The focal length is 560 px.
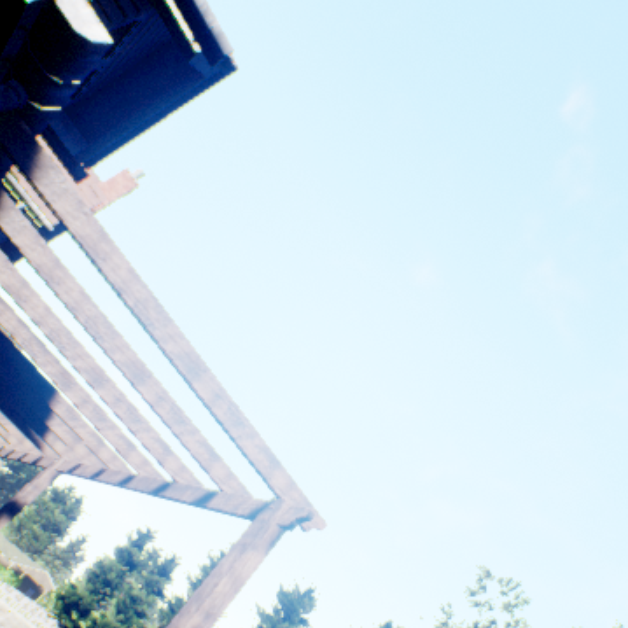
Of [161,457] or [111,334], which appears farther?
[161,457]

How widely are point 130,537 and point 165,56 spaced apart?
5533 cm

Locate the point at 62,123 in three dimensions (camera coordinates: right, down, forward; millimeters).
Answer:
(-2935, -2128, 7115)

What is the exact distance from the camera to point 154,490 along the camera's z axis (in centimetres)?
507

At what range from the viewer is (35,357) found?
513 centimetres

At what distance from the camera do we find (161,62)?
7038 millimetres

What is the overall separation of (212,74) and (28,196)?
694 cm

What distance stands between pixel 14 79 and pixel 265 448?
7.94ft

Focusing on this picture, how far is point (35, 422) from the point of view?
721 cm

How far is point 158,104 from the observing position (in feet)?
22.9

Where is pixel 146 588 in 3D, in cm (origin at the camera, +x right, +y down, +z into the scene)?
(-1423, 2336, 4459)

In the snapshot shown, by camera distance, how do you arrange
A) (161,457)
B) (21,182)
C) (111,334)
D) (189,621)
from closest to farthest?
(189,621), (111,334), (161,457), (21,182)

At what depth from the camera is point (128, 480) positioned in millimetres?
5614

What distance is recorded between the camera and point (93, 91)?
7.02 meters

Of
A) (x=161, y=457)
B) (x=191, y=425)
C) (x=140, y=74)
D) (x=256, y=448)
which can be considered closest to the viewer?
(x=256, y=448)

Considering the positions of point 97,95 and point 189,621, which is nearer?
point 189,621

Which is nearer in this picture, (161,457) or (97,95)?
(161,457)

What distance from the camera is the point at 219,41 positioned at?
4.90 meters

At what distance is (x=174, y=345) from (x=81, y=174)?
4793 mm

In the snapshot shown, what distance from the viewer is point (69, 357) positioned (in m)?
4.55

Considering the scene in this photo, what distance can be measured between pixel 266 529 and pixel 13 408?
16.3 ft

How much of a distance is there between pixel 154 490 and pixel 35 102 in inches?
133

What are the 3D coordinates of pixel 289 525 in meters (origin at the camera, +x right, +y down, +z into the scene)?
(-0.17, 1.42, 3.54)
